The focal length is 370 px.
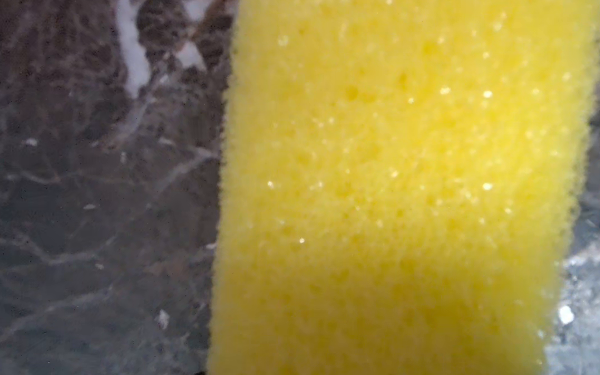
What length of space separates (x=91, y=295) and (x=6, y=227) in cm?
2.6

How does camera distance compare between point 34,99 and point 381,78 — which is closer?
point 381,78

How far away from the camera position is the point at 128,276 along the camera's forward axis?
0.104 meters

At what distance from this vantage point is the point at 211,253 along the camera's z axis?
0.100 metres

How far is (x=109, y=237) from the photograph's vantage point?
104 millimetres

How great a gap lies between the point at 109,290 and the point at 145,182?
28 millimetres

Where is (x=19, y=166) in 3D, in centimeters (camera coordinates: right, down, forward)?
(-6.9, -0.5, 10.5)

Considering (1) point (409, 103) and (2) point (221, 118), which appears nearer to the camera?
(1) point (409, 103)

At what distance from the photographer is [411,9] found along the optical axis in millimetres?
65

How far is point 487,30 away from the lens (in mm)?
67

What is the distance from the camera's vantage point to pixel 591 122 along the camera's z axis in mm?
80

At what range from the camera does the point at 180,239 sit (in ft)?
0.331

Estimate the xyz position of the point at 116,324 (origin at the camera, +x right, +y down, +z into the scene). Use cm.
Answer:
(-4.6, 3.3, 10.6)

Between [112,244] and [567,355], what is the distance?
0.391ft

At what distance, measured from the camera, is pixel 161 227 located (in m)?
0.101

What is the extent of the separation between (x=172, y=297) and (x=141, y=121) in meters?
0.042

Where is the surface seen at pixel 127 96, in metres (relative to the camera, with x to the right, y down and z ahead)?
(-0.041, -0.021, 0.099)

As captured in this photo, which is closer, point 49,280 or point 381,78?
point 381,78

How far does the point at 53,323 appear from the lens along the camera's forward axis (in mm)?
109

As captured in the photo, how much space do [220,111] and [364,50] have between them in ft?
0.136
